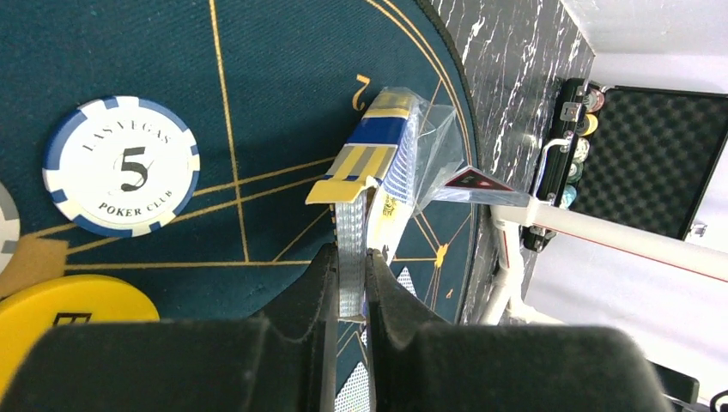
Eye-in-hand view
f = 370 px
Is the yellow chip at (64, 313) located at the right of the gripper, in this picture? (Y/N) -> N.
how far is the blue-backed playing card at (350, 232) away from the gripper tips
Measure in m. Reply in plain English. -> The straight-line distance between the gripper tips and the blue-backed playing card at (350, 232) is 0.025 meters.
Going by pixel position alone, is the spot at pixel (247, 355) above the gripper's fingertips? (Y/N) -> N.
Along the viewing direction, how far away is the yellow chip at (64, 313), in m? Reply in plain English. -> The camera depth at the yellow chip at (64, 313) is 0.097 meters.
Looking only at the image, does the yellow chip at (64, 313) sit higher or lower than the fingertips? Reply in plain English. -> The yellow chip at (64, 313) is lower in the image.
